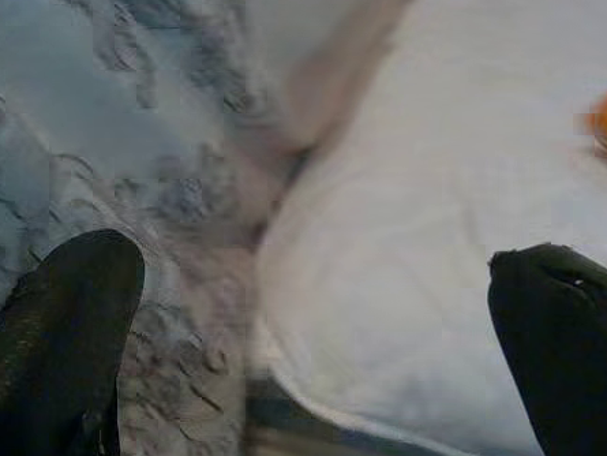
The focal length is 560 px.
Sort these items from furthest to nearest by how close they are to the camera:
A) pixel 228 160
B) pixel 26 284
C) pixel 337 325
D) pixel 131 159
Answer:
pixel 228 160
pixel 337 325
pixel 131 159
pixel 26 284

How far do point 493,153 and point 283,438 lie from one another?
33.0cm

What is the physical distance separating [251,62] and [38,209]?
30.5 cm

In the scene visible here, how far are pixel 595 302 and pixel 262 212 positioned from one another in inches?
18.49

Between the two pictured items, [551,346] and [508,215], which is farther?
[508,215]

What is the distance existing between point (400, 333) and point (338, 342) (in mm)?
44

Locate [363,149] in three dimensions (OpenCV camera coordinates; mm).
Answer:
(63, -84, 601)

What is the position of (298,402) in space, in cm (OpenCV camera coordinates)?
(-0.4, 12.2, 39.3)

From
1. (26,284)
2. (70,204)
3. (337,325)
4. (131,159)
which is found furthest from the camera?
(337,325)

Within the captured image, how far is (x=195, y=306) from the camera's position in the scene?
352mm

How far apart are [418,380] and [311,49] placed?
1.426 ft

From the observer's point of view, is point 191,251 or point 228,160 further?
point 228,160

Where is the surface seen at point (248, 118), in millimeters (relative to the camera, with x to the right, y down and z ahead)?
(-50, -100, 505)

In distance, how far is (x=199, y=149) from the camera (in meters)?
0.430

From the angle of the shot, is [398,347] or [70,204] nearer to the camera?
[70,204]

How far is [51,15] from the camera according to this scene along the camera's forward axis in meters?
0.304

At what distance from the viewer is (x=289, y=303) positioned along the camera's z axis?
1.446 ft

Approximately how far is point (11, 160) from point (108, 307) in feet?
0.729

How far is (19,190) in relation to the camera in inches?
10.57

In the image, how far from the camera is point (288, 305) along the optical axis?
1.443 feet

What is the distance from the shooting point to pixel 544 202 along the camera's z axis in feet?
1.571

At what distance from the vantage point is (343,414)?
387mm

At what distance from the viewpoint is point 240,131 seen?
497mm
